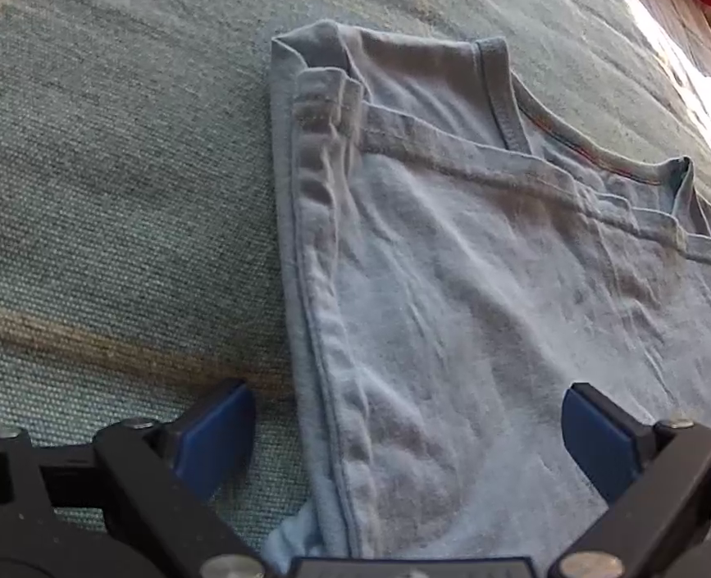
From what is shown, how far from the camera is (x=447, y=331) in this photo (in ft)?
0.585

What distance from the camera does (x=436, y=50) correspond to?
224mm

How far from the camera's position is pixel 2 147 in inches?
4.89

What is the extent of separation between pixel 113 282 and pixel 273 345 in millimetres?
43

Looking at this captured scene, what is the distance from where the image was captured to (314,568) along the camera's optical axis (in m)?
0.062

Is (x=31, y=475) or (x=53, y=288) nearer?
(x=31, y=475)

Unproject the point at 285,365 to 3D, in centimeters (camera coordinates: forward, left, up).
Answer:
(15.2, 1.8, -1.9)

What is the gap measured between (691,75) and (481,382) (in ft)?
1.753

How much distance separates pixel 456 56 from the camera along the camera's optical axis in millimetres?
230

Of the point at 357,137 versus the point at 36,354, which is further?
the point at 357,137

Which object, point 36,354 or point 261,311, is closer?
point 36,354

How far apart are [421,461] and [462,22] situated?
0.207 metres

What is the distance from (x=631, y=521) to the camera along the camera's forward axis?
0.210 ft

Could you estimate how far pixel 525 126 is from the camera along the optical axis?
258 millimetres

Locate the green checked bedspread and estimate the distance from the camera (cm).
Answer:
(9, 39), 13.2 cm

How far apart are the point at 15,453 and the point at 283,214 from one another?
98mm

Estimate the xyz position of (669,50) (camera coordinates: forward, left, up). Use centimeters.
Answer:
(50.4, -30.4, 23.1)

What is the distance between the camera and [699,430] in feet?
0.287
